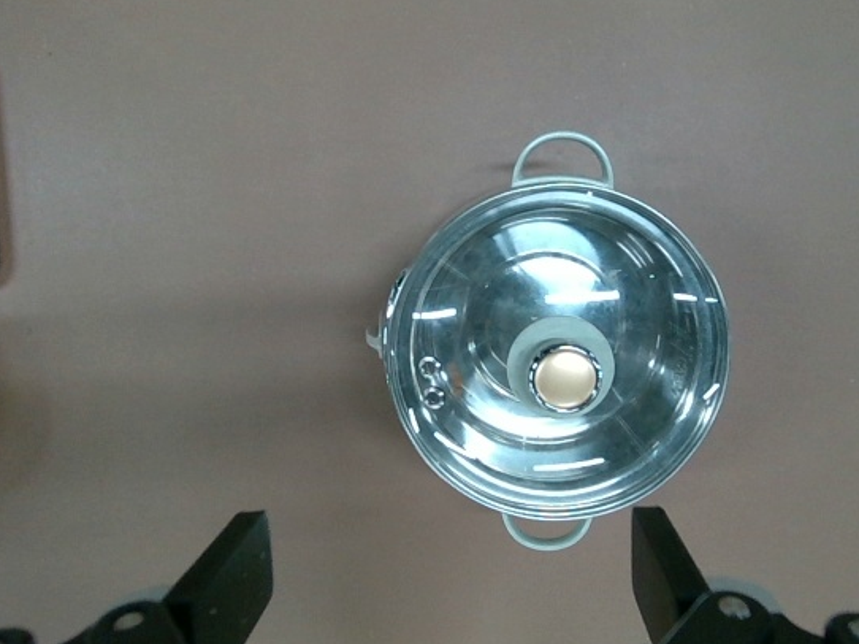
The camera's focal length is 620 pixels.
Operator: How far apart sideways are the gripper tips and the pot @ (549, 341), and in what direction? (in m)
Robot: 0.049 right
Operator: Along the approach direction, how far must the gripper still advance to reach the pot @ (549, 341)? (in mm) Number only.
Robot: 227
